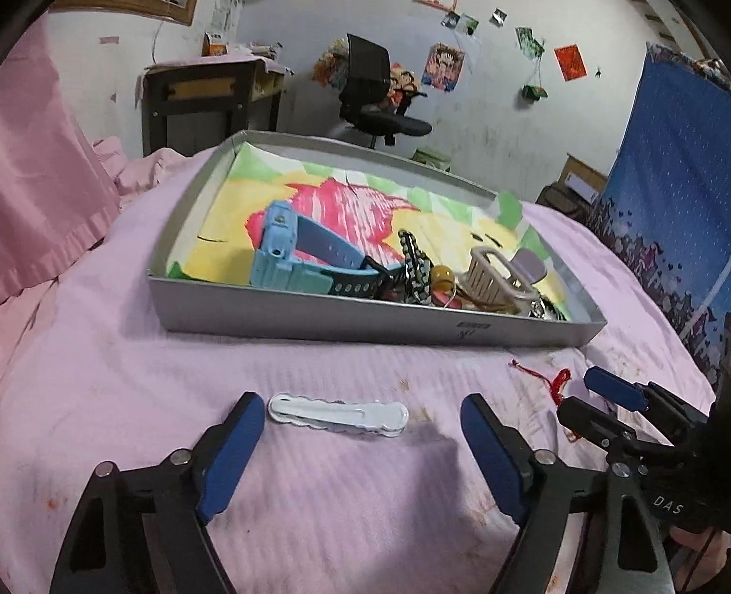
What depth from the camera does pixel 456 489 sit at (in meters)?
0.094

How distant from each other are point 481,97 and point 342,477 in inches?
96.40

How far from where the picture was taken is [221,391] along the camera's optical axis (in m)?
0.108

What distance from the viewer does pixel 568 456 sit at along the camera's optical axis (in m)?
0.132

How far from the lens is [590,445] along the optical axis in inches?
5.57

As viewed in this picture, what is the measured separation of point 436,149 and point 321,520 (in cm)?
236.7

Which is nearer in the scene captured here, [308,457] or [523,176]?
[308,457]

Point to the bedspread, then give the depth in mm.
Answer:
(127,369), 98 mm

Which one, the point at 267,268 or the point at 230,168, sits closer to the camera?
the point at 267,268

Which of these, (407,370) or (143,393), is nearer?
(143,393)

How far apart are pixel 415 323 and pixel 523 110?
258.4 cm

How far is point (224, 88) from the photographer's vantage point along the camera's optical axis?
0.664 metres

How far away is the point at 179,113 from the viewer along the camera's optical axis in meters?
0.665

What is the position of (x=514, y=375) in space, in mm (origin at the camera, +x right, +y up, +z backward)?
(89, -45, -156)

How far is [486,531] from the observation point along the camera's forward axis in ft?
0.257

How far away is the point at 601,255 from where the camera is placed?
47.9 cm

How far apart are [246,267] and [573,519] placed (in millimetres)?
231

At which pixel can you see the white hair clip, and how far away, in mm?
[339,415], 111 mm

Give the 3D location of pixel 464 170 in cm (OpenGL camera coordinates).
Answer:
(79.8, 103.8, -216.3)
